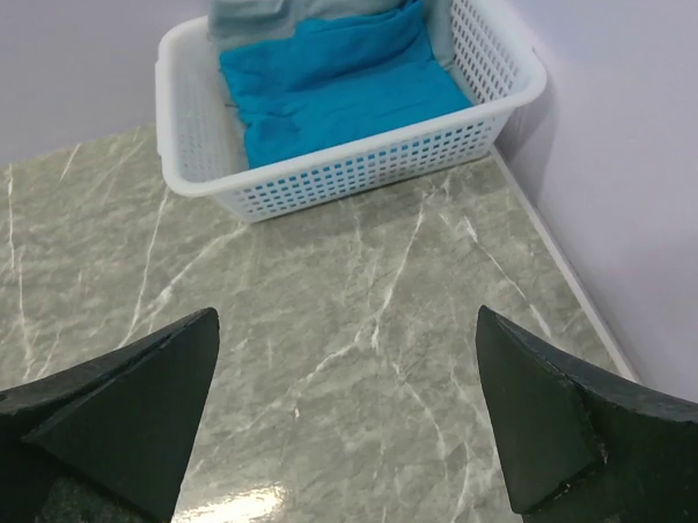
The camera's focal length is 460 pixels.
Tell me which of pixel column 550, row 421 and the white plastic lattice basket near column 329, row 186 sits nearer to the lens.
Pixel column 550, row 421, I think.

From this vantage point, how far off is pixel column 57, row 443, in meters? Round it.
The camera is 0.07 m from pixel column 57, row 443.

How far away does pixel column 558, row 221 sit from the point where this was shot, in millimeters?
About 457 mm.

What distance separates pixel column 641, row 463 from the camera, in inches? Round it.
Depth: 2 in.

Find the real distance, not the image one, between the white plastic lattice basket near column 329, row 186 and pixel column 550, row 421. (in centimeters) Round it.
roughly 38 cm

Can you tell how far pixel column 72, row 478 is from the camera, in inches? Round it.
3 in, roughly.

